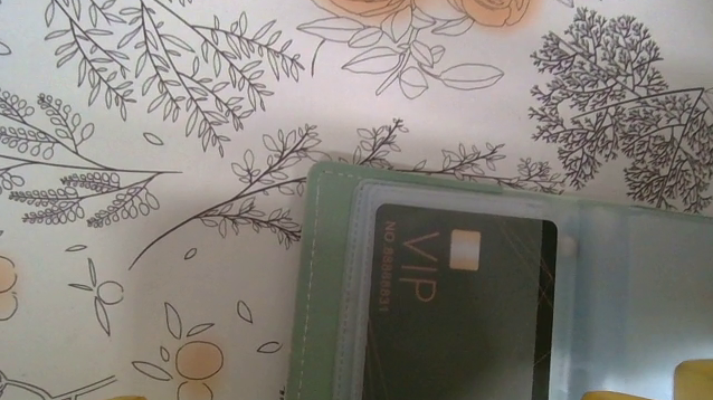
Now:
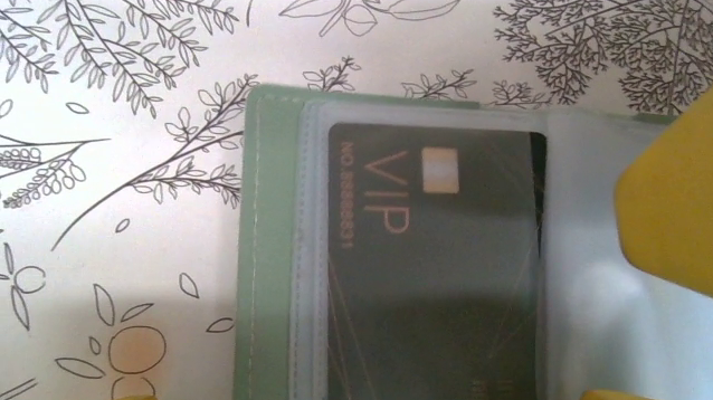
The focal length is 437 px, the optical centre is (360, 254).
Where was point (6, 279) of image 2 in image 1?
[90, 290]
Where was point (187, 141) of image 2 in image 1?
[250, 182]
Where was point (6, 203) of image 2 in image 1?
[89, 222]
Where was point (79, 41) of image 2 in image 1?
[156, 72]
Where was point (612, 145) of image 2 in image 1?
[606, 236]
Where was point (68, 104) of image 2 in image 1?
[145, 134]
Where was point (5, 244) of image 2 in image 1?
[88, 259]
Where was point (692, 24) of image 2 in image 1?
[695, 124]
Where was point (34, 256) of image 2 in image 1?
[113, 272]
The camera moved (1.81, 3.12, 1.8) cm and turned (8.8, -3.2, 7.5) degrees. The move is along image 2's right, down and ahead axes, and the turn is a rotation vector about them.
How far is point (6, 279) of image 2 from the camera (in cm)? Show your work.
In image 1: (90, 290)
Lens distortion: small
With the camera's turn undone = (90, 290) rotated by (-8.8, 3.2, -7.5) degrees = (126, 390)
Shift in x = 126 - 6 = 120 px
Pixels from centre = 126 - 360 = -234 px
Depth = (focal length × move right - pixels from centre × move ahead) / shift = (437 × 1.81 - (-234) × 1.8) / 120 = (790.97 - (-421.2)) / 120 = 1212.17 / 120 = 10.1 cm
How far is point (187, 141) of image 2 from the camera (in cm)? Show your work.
In image 1: (250, 182)
Lens distortion: small
With the camera's turn undone = (250, 182) rotated by (-8.8, 3.2, -7.5) degrees = (273, 263)
Shift in y = 263 - 141 = 122 px
Pixels from centre = 263 - 254 = 9 px
Depth = (focal length × move down - pixels from centre × move ahead) / shift = (437 × 3.12 - 9 × 1.8) / 122 = (1363.44 - 16.2) / 122 = 1347.24 / 122 = 11.0 cm
